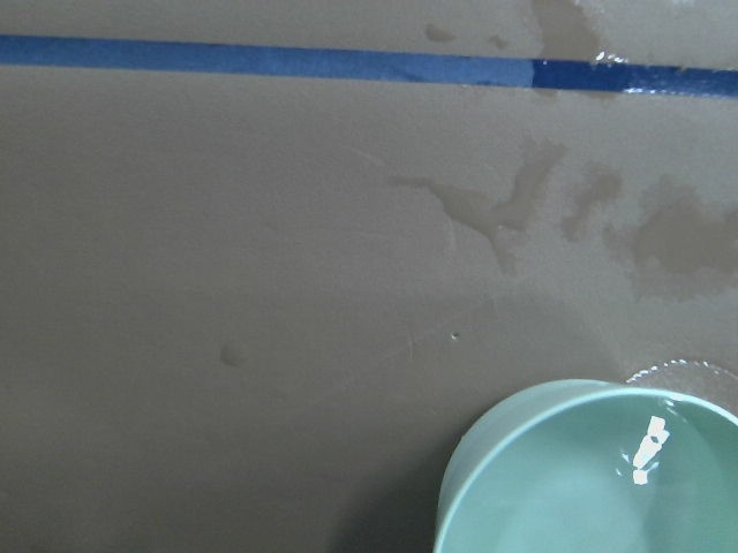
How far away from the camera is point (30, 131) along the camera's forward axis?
0.594ft

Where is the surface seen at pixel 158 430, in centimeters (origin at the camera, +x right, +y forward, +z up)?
(-7.7, 19.6, -5.5)

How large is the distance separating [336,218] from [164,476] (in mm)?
114

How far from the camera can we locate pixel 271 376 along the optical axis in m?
0.20

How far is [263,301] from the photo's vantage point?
193 mm

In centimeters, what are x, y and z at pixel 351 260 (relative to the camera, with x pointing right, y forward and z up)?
(-0.7, 19.3, 0.7)

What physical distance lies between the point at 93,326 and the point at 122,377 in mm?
21

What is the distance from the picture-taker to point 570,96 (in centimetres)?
19.1

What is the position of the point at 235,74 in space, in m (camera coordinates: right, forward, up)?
(-0.046, 0.183, 0.070)

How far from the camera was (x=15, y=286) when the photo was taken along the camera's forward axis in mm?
187

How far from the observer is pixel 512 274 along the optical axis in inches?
7.76

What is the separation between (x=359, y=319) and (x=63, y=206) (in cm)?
11.0

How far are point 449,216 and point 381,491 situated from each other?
0.350ft

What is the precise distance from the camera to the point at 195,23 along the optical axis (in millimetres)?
180

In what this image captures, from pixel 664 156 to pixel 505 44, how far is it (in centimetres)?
7.1

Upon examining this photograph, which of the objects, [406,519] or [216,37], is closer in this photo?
[216,37]

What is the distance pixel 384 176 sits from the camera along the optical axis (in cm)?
19.0

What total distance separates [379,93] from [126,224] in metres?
0.10

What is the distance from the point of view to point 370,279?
0.19 meters

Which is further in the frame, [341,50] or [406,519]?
[406,519]
